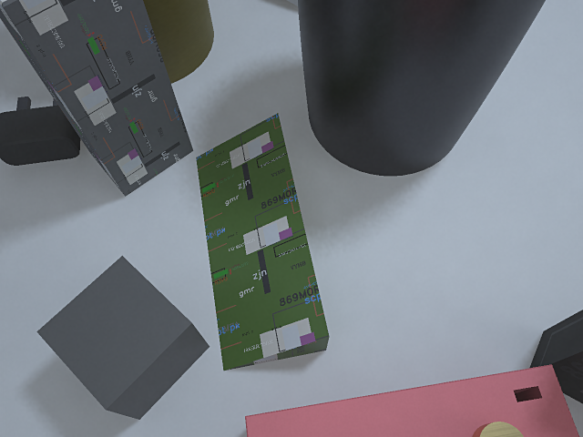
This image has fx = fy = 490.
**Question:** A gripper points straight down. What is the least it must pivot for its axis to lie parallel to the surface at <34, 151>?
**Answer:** 0°

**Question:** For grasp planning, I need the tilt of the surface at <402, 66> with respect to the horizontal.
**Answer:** 88°

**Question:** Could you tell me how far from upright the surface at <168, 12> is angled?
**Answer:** 0°

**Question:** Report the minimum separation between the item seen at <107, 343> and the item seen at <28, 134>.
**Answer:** 0.10 m

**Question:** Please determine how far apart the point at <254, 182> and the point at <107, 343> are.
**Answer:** 0.11 m

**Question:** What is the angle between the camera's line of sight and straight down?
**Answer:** 27°

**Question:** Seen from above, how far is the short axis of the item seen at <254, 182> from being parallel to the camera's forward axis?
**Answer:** 79°

